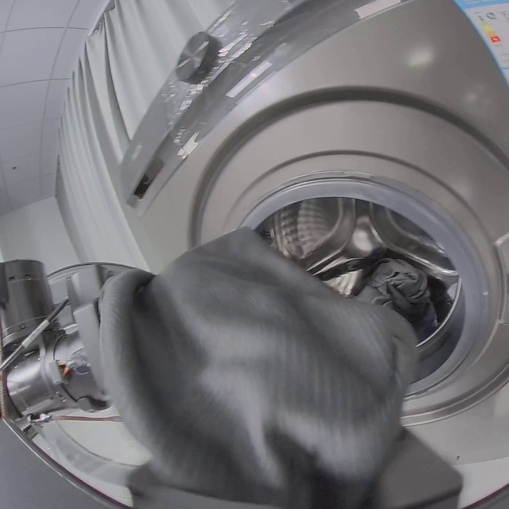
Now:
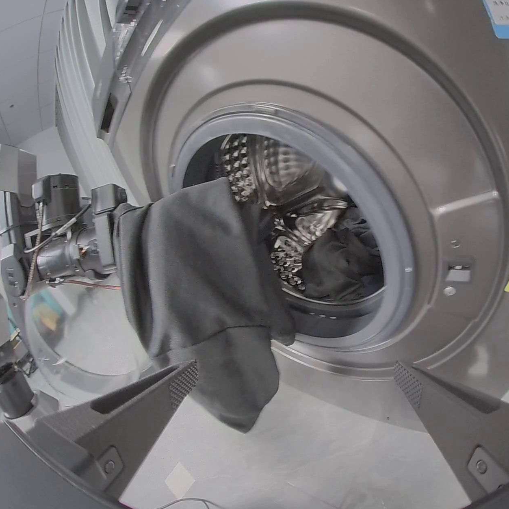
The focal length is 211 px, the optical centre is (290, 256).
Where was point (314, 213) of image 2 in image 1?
[339, 275]
